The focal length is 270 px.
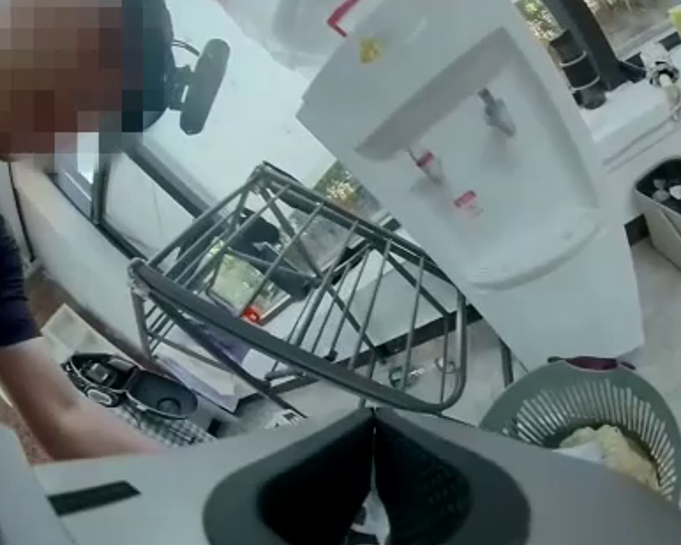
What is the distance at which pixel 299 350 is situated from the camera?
0.45 metres

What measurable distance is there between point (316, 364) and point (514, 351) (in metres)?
0.44

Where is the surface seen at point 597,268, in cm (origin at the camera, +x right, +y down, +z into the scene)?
(42.9, -0.9, 33.2)

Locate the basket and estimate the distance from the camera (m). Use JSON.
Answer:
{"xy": [524, 411], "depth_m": 0.402}

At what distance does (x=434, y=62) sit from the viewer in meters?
0.25

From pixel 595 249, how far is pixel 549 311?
0.493 ft

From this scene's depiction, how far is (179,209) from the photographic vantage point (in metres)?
1.42

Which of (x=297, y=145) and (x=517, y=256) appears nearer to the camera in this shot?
(x=517, y=256)

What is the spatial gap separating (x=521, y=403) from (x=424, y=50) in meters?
0.57

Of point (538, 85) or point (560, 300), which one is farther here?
point (560, 300)

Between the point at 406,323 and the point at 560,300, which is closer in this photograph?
the point at 560,300

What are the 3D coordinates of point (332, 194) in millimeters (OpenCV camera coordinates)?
(-40, -357, 1215)

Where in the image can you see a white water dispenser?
(505, 154)

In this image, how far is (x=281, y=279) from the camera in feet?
4.83

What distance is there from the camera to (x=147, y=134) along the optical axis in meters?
1.22

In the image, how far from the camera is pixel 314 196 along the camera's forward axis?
0.73 m

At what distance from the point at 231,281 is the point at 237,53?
4.560 ft

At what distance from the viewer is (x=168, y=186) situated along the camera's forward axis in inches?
50.00

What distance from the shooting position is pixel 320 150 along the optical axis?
1067 millimetres
